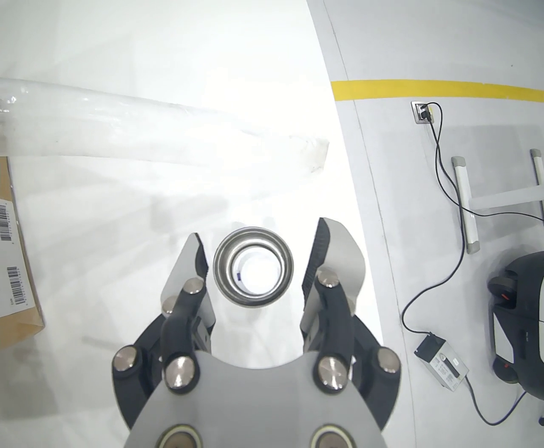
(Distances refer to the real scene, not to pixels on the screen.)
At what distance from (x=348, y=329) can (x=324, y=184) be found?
17.2cm

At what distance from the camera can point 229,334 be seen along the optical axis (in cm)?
19.8

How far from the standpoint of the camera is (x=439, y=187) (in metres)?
0.932

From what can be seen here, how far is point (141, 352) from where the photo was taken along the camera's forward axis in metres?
0.069

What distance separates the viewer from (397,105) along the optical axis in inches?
37.06

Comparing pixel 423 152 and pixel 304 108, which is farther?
pixel 423 152

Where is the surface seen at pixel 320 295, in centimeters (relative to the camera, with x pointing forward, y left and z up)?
(7.8, -2.1, -2.6)

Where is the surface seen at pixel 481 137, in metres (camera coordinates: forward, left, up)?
(1.005, -1.190, 0.500)

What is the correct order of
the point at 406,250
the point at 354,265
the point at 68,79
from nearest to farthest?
the point at 354,265 < the point at 68,79 < the point at 406,250

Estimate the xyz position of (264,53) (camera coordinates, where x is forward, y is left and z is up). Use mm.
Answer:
(210, -1, 189)

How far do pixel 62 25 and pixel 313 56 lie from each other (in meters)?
0.265

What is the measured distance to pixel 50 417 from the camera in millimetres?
173

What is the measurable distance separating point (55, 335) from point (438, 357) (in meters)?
1.154

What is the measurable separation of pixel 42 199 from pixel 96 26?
182 mm

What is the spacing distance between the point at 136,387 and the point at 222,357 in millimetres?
152

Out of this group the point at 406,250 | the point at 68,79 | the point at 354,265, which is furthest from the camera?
the point at 406,250

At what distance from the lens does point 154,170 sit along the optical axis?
193 millimetres

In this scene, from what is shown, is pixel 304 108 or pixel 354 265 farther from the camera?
pixel 304 108

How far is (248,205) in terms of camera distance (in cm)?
20.5

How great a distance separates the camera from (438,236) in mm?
907

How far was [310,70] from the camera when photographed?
0.218 m

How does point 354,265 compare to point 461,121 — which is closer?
point 354,265

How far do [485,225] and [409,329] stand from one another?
68.2 cm
